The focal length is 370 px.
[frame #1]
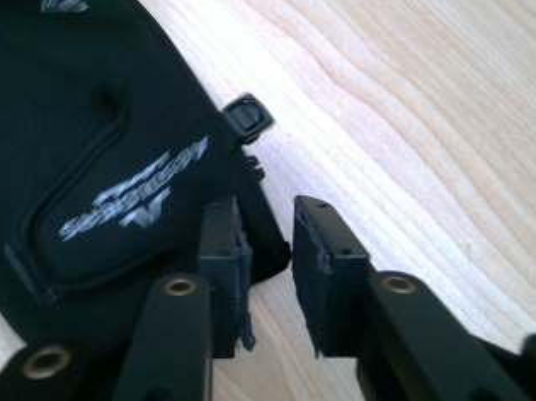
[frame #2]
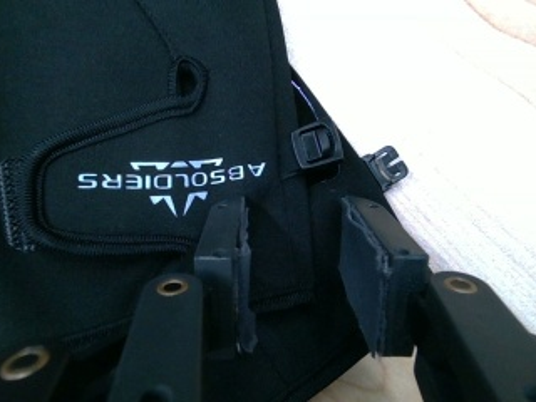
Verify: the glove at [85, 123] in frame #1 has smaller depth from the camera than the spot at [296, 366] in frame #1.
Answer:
Yes
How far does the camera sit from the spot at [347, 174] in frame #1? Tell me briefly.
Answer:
About 168 millimetres from the camera.
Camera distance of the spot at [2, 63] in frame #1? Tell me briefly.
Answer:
Looks like 126 millimetres.
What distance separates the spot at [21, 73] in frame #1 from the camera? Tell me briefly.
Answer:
Estimated at 126 millimetres.
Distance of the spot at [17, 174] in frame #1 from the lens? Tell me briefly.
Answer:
I'd say 114 millimetres.
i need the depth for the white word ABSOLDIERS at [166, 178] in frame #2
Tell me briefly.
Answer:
It's roughly 98 millimetres from the lens.
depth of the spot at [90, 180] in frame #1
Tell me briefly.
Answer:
111 millimetres or so.
